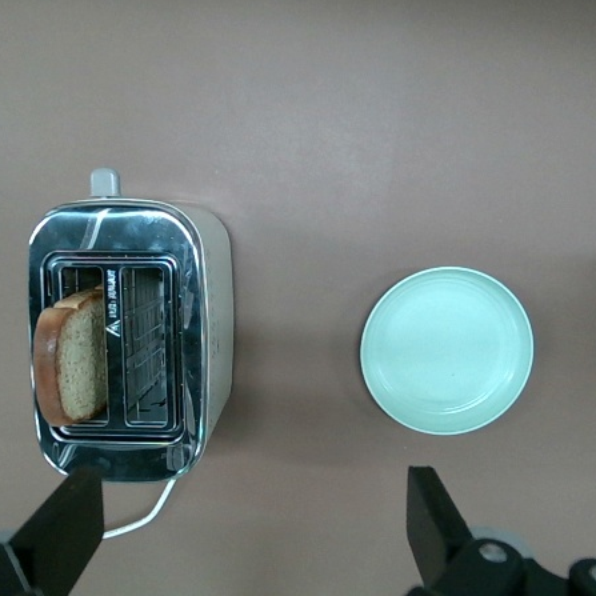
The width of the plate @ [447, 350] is 20 centimetres.
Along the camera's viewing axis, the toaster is 43 centimetres out.
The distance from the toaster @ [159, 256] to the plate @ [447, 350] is 36 centimetres.
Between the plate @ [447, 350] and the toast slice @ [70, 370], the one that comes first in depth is the toast slice.
